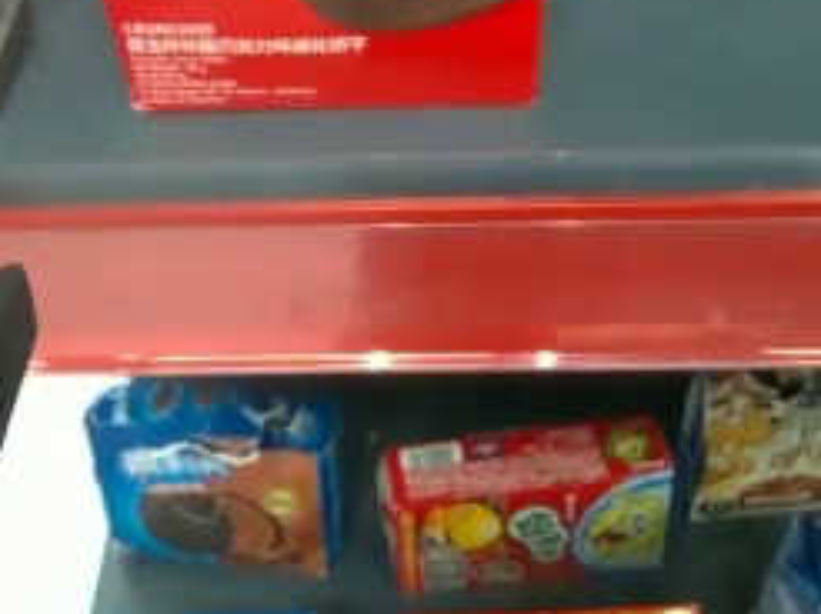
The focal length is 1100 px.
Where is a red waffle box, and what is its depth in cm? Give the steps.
Location: (538, 502)
Opposite edges: (385, 520), (671, 491)
Span in the image = √((671 - 385)² + (520 - 491)²) = 287 px
Real span ≈ 14.8 cm
Depth = focal length × real span / span in the image = 1100 × 14.8 / 287 = 56.7 cm
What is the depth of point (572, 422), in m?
0.617
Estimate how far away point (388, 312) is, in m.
0.248
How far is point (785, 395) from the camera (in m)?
0.562
